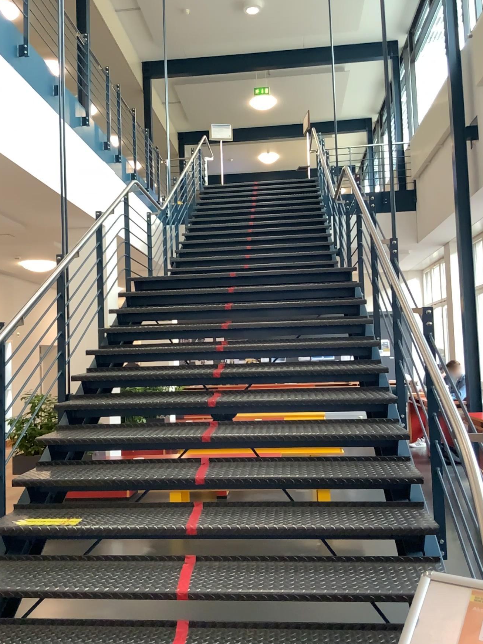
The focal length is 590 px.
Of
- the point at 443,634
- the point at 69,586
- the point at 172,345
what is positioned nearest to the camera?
the point at 443,634

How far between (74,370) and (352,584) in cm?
259

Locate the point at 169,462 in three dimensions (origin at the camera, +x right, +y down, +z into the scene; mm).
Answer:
(-408, 794, 3346)

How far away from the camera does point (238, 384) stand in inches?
160

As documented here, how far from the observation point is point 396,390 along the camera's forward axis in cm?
373

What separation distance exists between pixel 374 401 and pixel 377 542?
1.24 meters

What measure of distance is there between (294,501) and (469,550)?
0.87 metres

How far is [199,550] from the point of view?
107 inches

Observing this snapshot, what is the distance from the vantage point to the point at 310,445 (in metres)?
3.39

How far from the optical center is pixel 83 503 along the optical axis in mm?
3077

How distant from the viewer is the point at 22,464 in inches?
130

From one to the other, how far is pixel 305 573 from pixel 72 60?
4.04m

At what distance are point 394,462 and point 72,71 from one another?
147 inches

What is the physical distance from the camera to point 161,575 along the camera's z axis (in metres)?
2.59

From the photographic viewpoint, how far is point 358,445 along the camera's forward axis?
3400 mm

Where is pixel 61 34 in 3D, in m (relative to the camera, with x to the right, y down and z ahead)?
(-1.37, -2.17, 4.43)

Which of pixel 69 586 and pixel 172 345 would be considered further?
pixel 172 345

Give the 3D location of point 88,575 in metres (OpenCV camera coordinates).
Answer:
(-0.68, 1.13, 2.62)

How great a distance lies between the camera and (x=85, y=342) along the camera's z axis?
181 inches

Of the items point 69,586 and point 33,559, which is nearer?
point 69,586

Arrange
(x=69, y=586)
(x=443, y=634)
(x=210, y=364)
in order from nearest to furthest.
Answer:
(x=443, y=634), (x=69, y=586), (x=210, y=364)

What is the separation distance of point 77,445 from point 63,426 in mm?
255
